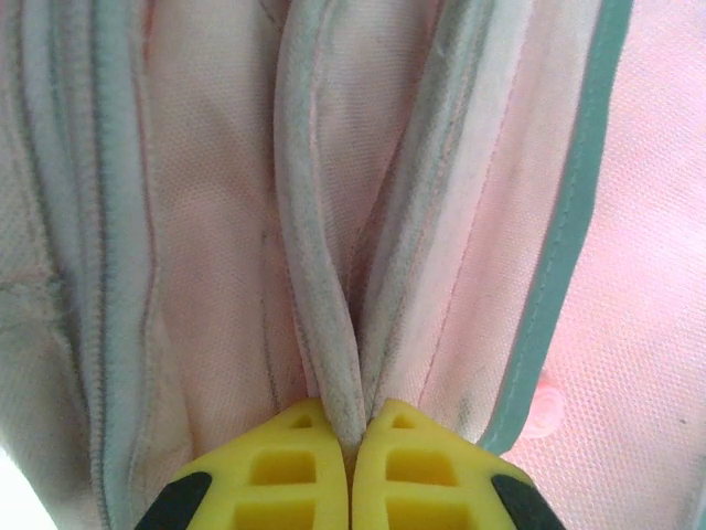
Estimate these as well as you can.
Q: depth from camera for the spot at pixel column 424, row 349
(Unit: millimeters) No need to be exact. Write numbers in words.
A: ninety-nine millimetres
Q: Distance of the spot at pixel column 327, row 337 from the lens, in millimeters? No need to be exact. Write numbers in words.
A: seventy-eight millimetres
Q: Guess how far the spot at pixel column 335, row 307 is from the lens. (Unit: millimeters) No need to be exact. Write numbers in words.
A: eighty millimetres
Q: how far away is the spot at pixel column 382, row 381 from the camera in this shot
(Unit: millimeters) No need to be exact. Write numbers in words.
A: eighty-seven millimetres
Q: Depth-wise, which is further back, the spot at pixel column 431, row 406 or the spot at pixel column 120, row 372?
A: the spot at pixel column 431, row 406
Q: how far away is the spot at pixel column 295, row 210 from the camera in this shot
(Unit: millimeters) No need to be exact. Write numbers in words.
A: eighty-two millimetres
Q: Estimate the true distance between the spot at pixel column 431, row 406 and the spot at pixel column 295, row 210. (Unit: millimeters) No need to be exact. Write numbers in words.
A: fifty-nine millimetres
